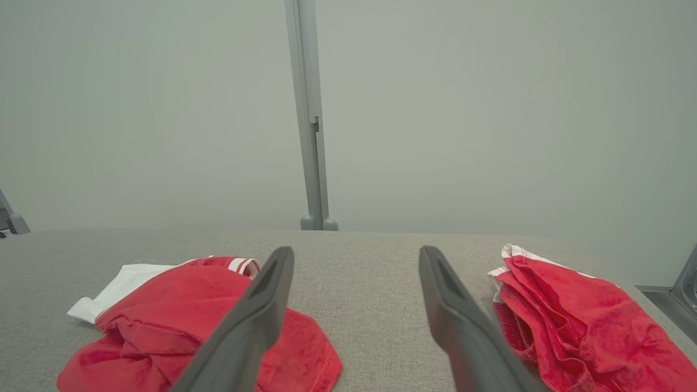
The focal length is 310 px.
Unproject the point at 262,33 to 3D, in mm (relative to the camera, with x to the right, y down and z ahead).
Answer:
(-186, -346, 698)

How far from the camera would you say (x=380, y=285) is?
1.216 feet

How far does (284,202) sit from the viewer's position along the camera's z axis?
851 mm

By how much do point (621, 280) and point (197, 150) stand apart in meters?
0.900

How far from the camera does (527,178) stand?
731 millimetres

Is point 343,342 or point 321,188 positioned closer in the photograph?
point 343,342

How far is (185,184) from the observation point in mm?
861

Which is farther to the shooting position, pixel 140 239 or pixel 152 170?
pixel 152 170

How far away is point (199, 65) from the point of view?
2.411 feet

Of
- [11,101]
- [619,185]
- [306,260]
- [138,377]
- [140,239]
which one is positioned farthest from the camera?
[11,101]

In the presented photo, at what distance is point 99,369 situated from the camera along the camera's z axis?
0.218m

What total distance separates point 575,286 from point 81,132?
1113 mm

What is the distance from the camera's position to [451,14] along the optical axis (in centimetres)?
63.0

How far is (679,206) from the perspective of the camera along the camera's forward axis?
27.55 inches

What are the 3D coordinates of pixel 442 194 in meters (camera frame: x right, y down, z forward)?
(0.230, -0.003, 0.772)

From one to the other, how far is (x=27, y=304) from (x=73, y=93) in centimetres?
65.9

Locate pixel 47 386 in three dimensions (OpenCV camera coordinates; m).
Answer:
(-0.272, 0.171, 0.252)

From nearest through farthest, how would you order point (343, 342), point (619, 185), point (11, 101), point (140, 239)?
1. point (343, 342)
2. point (140, 239)
3. point (619, 185)
4. point (11, 101)

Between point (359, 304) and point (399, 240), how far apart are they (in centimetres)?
17.5

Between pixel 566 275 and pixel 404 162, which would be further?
pixel 404 162

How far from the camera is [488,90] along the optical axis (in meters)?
0.672

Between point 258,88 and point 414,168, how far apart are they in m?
0.407

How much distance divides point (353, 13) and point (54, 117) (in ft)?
2.701
